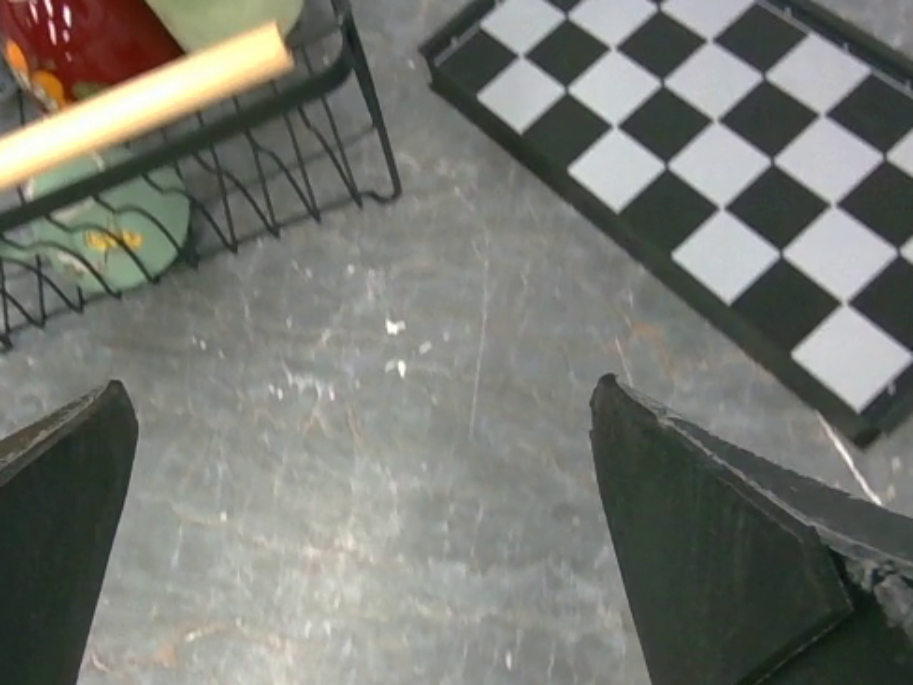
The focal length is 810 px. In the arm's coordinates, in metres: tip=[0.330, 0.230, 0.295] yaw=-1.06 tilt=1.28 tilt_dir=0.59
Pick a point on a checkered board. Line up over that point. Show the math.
Checkered board: pixel (854, 214)
Where the gripper would land: (502, 549)
Error right in the image ≈ 0.179 m
Error up in the image ≈ 0.146 m
Image right, in the arm's axes = (cos(yaw), sin(yaw)) = (cos(-1.06), sin(-1.06)) = (0.489, -0.872)
Image up, in the arm's axes = (-sin(yaw), cos(yaw)) = (0.872, 0.489)
Move = error right × image right + error up × image up = 0.179 × (0.489, -0.872) + 0.146 × (0.872, 0.489) = (0.215, -0.085) m
Target = tip + move = (0.330, 0.230) + (0.215, -0.085) = (0.545, 0.145) m
Distance to move = √(0.215² + (-0.085)²) = 0.231 m
Lined up to begin with (within 0.02 m)? 0.231 ≥ 0.02, so no
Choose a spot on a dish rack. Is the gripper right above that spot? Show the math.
Dish rack: pixel (281, 156)
Where the gripper would land: (502, 549)
Error right in the image ≈ -0.127 m
Error up in the image ≈ 0.248 m
Image right, in the arm's axes = (cos(yaw), sin(yaw)) = (cos(-1.06), sin(-1.06)) = (0.489, -0.872)
Image up, in the arm's axes = (-sin(yaw), cos(yaw)) = (0.872, 0.489)
Move = error right × image right + error up × image up = -0.127 × (0.489, -0.872) + 0.248 × (0.872, 0.489) = (0.154, 0.232) m
Target = tip + move = (0.330, 0.230) + (0.154, 0.232) = (0.484, 0.462) m
Distance to move = √(0.154² + 0.232²) = 0.278 m
Lined up (within 0.02 m)? 0.278 ≥ 0.02, so no
